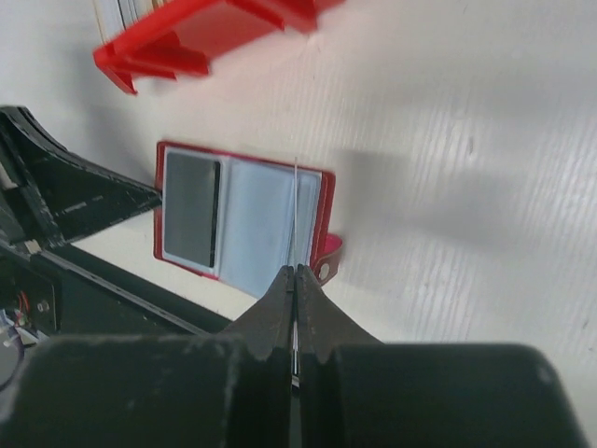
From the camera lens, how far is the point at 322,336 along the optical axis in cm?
7.7

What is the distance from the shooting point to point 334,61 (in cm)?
22.0

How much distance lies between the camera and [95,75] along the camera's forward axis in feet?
1.064

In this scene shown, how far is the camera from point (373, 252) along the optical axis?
0.762 feet

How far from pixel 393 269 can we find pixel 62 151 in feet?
0.812

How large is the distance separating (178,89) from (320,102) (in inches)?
4.84

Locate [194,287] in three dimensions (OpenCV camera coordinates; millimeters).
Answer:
(-92, 51, 318)

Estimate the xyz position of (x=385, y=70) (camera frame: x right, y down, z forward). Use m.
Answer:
(0.049, -0.091, 0.207)

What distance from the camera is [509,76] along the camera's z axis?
179 millimetres

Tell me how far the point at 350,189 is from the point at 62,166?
202 mm

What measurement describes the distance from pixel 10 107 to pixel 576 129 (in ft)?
1.094

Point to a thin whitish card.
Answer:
[296,215]

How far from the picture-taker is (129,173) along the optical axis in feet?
1.080

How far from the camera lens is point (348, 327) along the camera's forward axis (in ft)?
0.277

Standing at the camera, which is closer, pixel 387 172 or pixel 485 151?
pixel 485 151

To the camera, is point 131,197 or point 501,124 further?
point 131,197

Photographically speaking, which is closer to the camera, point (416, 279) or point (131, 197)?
point (416, 279)

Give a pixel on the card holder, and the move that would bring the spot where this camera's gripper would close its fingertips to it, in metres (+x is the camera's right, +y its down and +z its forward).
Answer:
(266, 210), offset (-0.022, -0.031, 0.113)

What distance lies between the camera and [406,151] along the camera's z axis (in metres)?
0.211

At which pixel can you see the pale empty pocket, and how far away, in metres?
(247, 243), 0.274 metres
